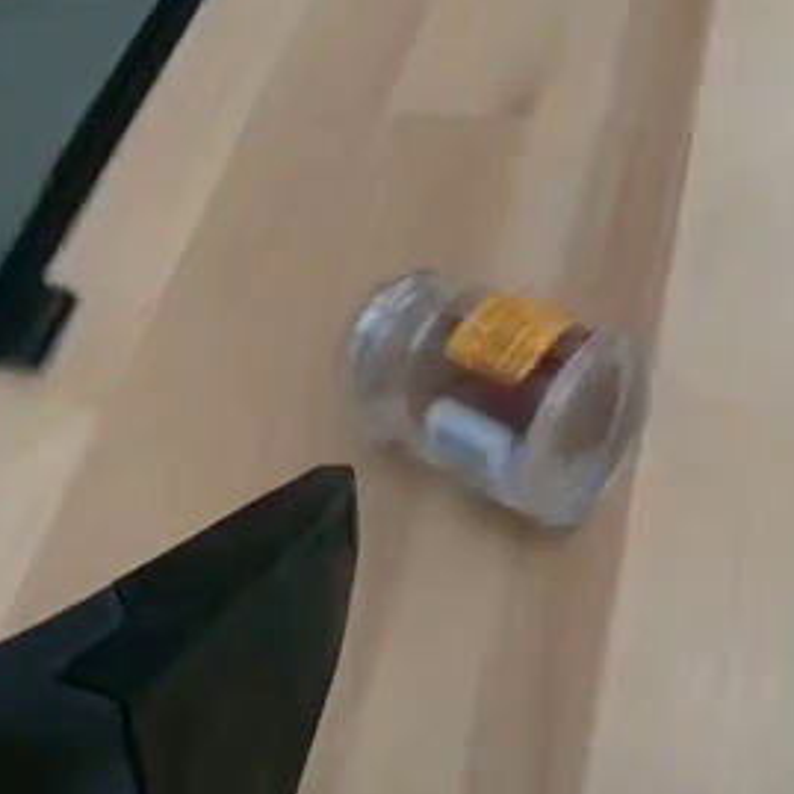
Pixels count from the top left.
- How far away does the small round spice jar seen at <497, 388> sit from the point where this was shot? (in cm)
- 18.2 cm
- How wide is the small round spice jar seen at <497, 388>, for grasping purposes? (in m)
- 0.038 m
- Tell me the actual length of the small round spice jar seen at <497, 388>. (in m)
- 0.064 m
